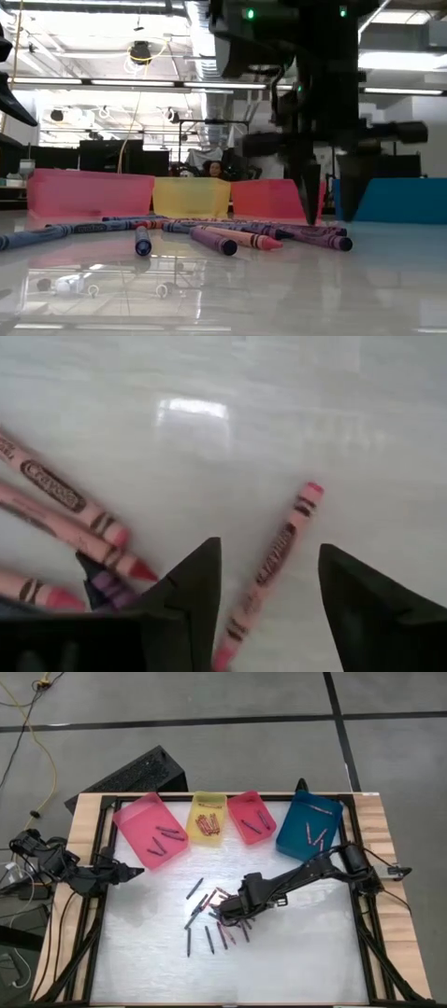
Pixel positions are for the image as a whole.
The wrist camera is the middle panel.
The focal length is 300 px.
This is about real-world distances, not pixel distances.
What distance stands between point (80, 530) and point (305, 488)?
101 mm

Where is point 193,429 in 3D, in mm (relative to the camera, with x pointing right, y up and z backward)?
(-13, 33, -137)

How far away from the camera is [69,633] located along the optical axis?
37 millimetres

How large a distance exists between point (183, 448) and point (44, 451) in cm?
6.3

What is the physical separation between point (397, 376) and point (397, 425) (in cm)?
2.2

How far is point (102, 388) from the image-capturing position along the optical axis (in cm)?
13.8

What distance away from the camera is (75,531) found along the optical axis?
0.135 metres

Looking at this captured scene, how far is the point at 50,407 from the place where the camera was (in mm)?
140

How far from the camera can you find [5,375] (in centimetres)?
14.0

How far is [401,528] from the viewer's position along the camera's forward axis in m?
0.133

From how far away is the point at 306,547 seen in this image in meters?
0.134

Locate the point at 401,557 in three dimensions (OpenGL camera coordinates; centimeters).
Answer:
(8.2, -2.5, -13.3)

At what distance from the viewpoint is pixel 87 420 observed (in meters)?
0.139

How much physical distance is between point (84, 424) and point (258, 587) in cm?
10.7
